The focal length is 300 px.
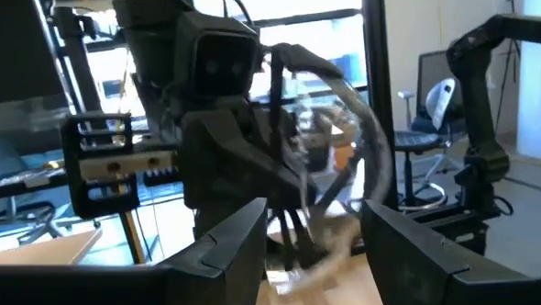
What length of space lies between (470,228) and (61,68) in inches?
131.06

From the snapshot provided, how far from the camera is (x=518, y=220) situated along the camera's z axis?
72.20 inches

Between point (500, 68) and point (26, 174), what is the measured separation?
4057 mm

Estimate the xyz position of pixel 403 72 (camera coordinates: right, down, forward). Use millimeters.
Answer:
(1269, -761, 2781)

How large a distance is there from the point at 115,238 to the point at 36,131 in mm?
1265

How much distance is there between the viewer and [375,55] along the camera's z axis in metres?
0.540

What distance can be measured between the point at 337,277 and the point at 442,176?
95.76 inches

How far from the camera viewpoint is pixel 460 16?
9.055 ft

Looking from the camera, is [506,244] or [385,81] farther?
[506,244]

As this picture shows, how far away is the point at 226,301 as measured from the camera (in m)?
0.060

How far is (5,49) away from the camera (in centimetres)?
265.5

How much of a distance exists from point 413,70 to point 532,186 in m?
1.379

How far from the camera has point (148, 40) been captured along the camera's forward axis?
22.2 centimetres

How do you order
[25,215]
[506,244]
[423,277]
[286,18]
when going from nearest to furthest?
[423,277]
[506,244]
[25,215]
[286,18]

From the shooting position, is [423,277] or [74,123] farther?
[74,123]

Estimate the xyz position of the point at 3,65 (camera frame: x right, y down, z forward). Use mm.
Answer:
(-2334, -756, 2678)

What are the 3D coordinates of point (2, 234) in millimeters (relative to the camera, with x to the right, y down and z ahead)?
(-2287, 702, 2575)

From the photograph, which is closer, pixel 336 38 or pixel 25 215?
pixel 25 215

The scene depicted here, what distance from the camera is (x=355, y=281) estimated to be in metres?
0.547

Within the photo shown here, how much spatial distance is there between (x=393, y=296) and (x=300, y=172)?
3.02 inches

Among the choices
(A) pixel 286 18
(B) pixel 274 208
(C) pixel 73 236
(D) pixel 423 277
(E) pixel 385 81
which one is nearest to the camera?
(D) pixel 423 277

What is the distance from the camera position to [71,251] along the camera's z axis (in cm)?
90.5

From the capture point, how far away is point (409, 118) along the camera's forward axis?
2.693 m
